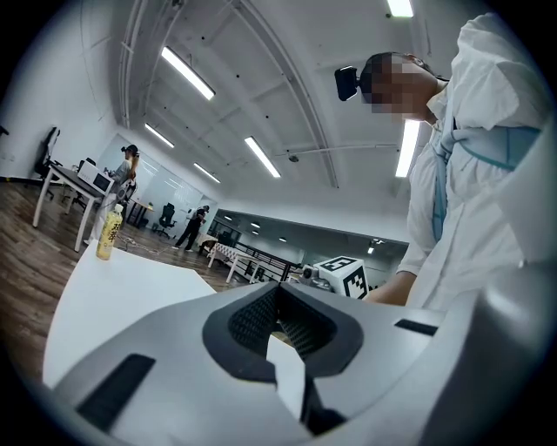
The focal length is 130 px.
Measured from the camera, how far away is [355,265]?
16.3cm

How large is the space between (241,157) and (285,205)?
2.185m

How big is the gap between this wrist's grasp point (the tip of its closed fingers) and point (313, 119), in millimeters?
2650

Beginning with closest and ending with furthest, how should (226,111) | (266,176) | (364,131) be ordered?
(364,131)
(226,111)
(266,176)

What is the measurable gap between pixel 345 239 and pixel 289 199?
2542mm

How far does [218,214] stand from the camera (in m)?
5.540

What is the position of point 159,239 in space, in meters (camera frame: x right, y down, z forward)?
(-3.583, 0.594, 3.178)

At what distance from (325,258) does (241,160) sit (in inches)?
180.89

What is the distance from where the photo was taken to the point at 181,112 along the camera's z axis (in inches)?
105.03

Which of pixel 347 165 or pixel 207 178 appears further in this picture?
pixel 207 178

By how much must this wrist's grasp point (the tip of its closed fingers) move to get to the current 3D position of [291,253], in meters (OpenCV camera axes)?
(0.516, 1.195, 4.820)

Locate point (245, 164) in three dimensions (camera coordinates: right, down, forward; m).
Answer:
(-1.134, -1.971, 4.347)

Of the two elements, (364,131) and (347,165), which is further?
(347,165)

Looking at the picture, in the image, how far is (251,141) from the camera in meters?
2.194

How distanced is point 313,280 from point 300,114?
2.929 m

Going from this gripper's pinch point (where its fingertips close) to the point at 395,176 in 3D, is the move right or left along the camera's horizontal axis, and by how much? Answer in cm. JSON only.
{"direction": "right", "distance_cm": 189.3}

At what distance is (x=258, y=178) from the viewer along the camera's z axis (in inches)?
195.59

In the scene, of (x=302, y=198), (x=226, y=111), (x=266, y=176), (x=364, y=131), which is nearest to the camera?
(x=364, y=131)

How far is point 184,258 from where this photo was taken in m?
2.920

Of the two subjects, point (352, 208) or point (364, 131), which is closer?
point (364, 131)

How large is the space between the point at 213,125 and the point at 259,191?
8.950 ft

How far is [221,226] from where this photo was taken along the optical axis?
5484 mm

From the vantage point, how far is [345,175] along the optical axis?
9.729ft

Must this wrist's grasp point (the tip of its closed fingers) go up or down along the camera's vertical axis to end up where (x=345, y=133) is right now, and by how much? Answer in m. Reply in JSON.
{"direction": "up", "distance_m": 1.662}

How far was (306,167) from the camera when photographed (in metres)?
3.364

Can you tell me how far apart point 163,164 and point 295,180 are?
4938 millimetres

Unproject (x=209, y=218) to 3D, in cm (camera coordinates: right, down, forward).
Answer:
(-298.9, -9.5, 534.2)
